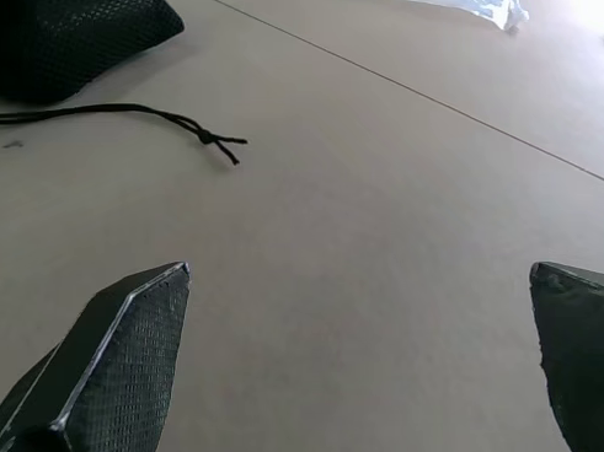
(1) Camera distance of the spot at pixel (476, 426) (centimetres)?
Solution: 16.4 centimetres.
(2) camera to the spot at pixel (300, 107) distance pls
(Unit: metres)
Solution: 0.288 metres.
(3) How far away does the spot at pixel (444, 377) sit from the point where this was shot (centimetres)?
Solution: 17.8 centimetres.
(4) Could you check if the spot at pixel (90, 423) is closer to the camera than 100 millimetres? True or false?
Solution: True.
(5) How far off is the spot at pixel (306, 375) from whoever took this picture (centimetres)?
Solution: 17.6 centimetres.
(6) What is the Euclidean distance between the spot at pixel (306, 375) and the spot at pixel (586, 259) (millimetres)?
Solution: 157 millimetres.
